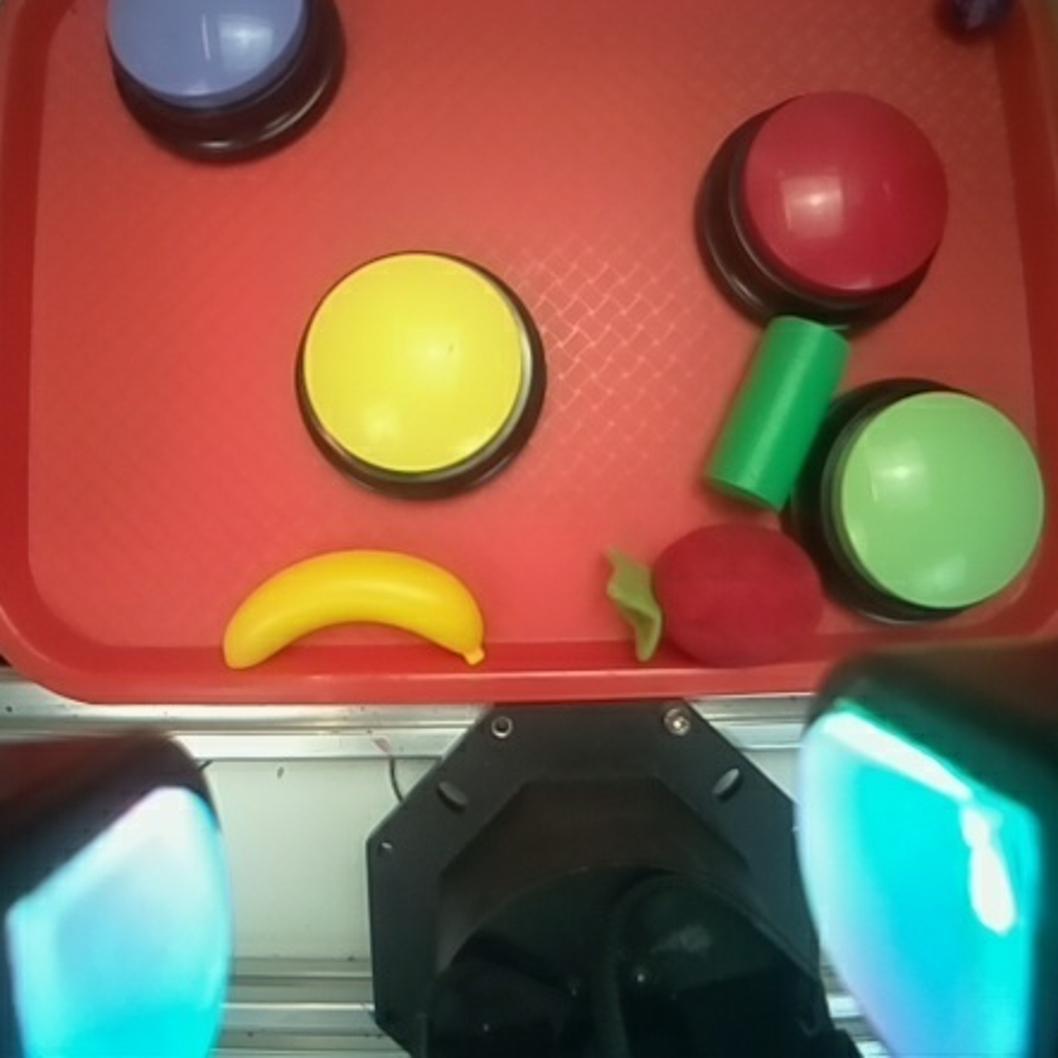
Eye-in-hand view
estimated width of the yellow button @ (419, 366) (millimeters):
74
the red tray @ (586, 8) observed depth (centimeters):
29.2
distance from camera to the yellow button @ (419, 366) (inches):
9.8
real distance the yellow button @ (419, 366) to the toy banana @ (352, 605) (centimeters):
8.1
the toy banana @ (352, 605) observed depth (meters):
0.259
